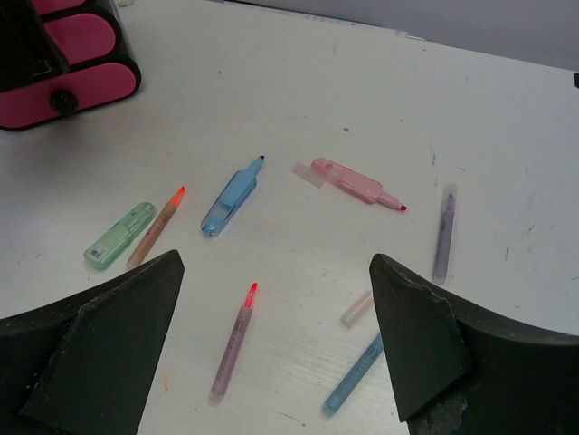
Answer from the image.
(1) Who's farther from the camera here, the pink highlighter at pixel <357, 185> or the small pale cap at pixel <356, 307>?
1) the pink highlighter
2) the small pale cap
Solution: 1) the pink highlighter
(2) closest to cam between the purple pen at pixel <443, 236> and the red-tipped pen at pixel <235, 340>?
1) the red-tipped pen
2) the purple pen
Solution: 1) the red-tipped pen
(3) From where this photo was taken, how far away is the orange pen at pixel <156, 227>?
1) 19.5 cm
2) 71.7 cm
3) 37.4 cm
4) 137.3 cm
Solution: 3) 37.4 cm
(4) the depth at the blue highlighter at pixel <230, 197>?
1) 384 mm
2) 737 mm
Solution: 1) 384 mm
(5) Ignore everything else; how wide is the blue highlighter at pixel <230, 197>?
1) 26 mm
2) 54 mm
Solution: 1) 26 mm
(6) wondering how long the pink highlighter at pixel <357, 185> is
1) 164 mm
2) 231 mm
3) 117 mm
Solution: 3) 117 mm
